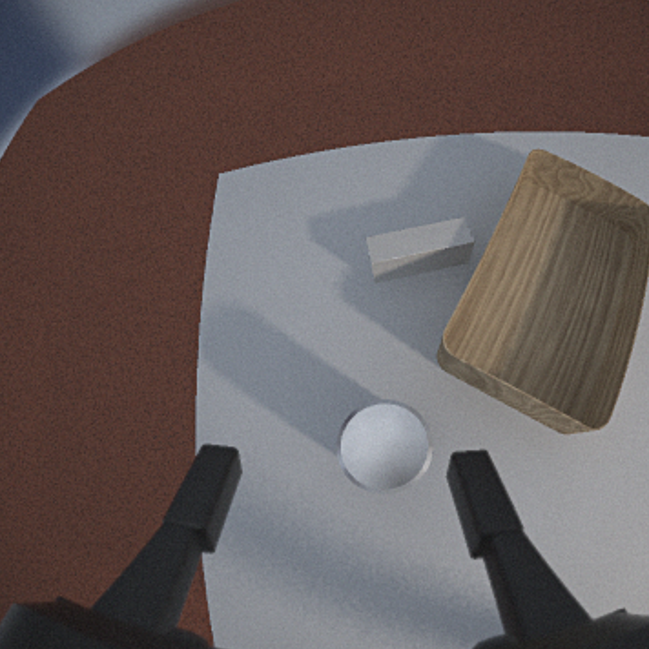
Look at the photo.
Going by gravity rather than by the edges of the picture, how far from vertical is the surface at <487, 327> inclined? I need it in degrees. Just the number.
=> 90
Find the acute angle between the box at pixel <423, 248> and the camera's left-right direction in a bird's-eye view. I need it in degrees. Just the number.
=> 9
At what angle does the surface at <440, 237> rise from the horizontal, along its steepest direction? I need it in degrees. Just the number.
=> 1
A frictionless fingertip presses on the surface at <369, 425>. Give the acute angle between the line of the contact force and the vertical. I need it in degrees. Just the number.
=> 0
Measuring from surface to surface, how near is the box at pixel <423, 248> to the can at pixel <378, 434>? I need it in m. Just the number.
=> 0.150
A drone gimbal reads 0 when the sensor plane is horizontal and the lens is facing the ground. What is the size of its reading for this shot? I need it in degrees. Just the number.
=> 23
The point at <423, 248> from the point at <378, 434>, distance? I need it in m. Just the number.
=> 0.208
